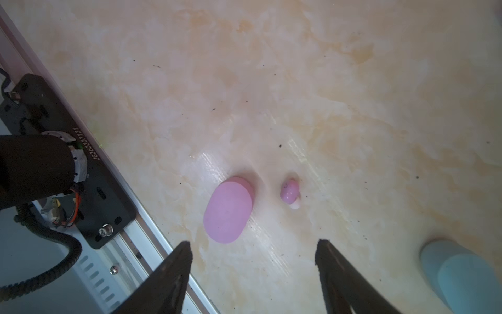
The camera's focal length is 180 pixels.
The side-to-side move that centers the gripper on the lilac bean-shaped plastic earbud is 3.5cm right.
The approach-axis offset between the TCP and the lilac bean-shaped plastic earbud is 7.1cm.
Measured against the claw, the light blue oval case at (459, 274) lies right.
Looking through the wrist camera, the vertical separation between the gripper's forward line and the light blue oval case at (459, 274) is 6.1cm down.
Relative to my fingers, the lilac oval plastic charging case at (228, 211) is on my left.
Moving straight along its axis, the tool tip reaches the level of the light blue oval case at (459, 274) after 2.6cm.
Along the tool axis, the lilac oval plastic charging case at (228, 211) sits beyond the tool tip by 6.1cm.
